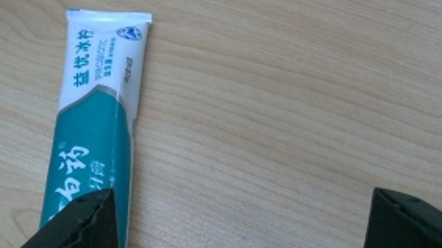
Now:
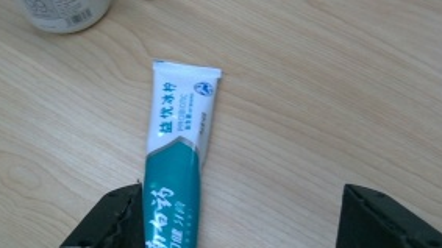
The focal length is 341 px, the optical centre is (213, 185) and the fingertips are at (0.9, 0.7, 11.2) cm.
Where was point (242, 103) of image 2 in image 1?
[181, 49]
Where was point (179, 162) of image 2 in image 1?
[97, 115]
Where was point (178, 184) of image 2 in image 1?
[96, 141]
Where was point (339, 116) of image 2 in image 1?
[300, 50]
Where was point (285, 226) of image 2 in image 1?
[247, 185]
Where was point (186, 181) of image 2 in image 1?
[108, 137]
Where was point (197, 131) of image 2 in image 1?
[120, 77]
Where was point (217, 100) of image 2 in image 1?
[150, 48]
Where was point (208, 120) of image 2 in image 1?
[137, 68]
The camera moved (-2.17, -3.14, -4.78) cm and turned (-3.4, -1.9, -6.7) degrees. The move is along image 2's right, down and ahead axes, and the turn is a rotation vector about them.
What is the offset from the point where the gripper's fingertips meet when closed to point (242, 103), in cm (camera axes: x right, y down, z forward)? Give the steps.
Same point in image 1: (181, 49)
Lens distortion: small
With the camera's turn undone = (181, 49) rotated by (3.4, 1.9, 6.7) degrees = (209, 23)
Parallax in y = 23 - 103 = -80 px
Pixels from centre = 23 - 185 = -162 px
Depth = (focal length * move down - pixels from centre * move ahead) / parallax = (341 * (-3.14) - (-162) * (-4.78)) / (-80) = (-1070.74 - 774.36) / (-80) = -1845.1 / (-80) = 23.1 cm
Right of the camera = (x - centre x) * depth / focal length = (242 - 213) * 23.1 / 341 = 2.0 cm
Down from the camera = (y - centre y) * depth / focal length = (103 - 185) * 23.1 / 341 = -5.6 cm
From the fingertips = (right, down, depth) - fingertips = (2.0, -5.6, 23.1) - (0.9, 0.7, 11.2) = (1.1, -6.3, 11.9) cm
Between the fingers? no
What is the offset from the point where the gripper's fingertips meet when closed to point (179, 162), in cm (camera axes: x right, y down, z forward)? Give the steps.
Same point in image 1: (97, 115)
Lens distortion: small
With the camera's turn undone = (97, 115) rotated by (3.4, 1.9, 6.7) degrees = (118, 82)
Parallax in y = 82 - 162 = -80 px
Pixels from centre = 82 - 185 = -103 px
Depth = (focal length * move down - pixels from centre * move ahead) / parallax = (341 * (-3.14) - (-103) * (-4.78)) / (-80) = (-1070.74 - 492.34) / (-80) = -1563.08 / (-80) = 19.5 cm
Right of the camera = (x - centre x) * depth / focal length = (179 - 213) * 19.5 / 341 = -1.9 cm
Down from the camera = (y - centre y) * depth / focal length = (162 - 185) * 19.5 / 341 = -1.3 cm
From the fingertips = (right, down, depth) - fingertips = (-1.9, -1.3, 19.5) - (0.9, 0.7, 11.2) = (-2.8, -2.0, 8.3) cm
Between the fingers? no
